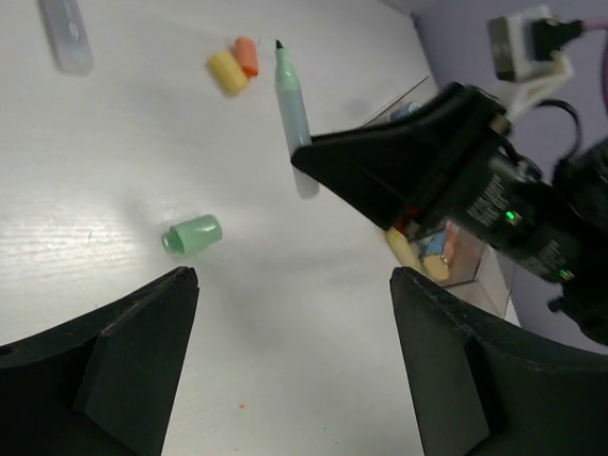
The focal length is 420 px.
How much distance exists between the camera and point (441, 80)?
2.826ft

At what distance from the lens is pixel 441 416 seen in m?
0.096

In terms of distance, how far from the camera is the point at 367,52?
0.650 m

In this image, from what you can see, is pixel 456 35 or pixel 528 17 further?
pixel 456 35

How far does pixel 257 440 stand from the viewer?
0.320 meters

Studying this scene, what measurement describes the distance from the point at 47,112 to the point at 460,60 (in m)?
0.776

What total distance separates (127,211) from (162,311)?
0.697ft

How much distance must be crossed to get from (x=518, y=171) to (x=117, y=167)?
0.278 m

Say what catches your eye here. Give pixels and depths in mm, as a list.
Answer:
- little green cap (192,234): 319 mm

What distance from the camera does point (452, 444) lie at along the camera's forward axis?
89 mm

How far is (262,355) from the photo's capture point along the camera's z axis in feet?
1.137

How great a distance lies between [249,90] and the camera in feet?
1.433

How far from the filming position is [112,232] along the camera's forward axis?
29.4cm

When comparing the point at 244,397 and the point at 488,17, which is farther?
the point at 488,17

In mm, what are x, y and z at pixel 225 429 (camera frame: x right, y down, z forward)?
(-58, 148, 305)

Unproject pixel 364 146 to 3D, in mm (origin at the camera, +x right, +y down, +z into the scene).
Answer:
(37, -50, 254)

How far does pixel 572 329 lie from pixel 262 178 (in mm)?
634

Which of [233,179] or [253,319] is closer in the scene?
[253,319]
